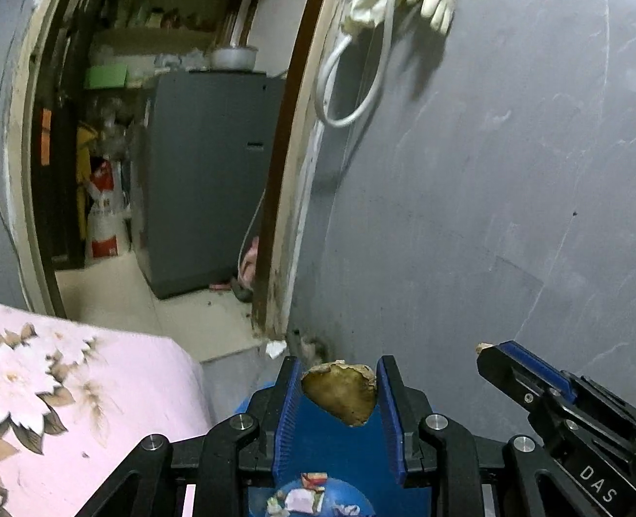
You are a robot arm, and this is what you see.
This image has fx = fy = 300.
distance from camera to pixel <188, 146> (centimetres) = 88.7
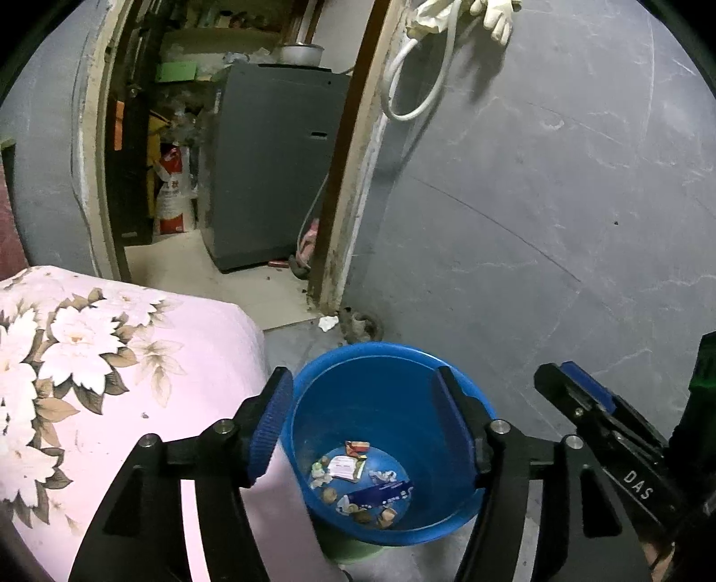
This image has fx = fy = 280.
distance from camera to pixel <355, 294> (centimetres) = 101.9
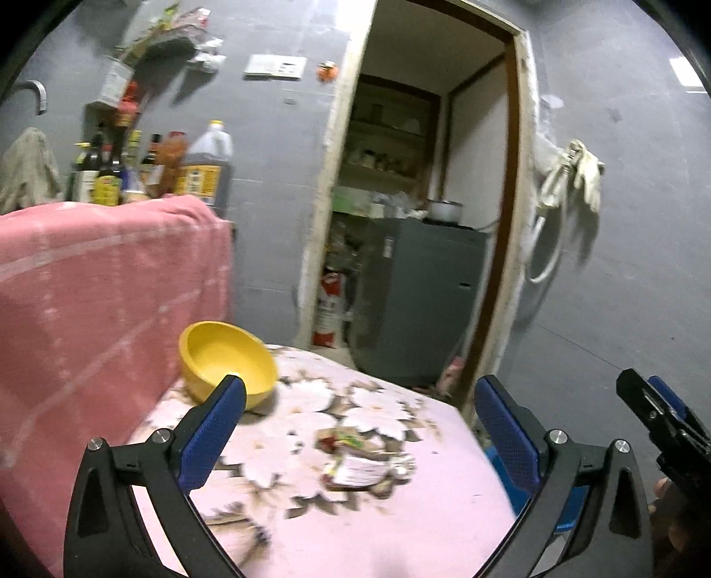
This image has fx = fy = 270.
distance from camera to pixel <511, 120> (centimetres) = 81.8
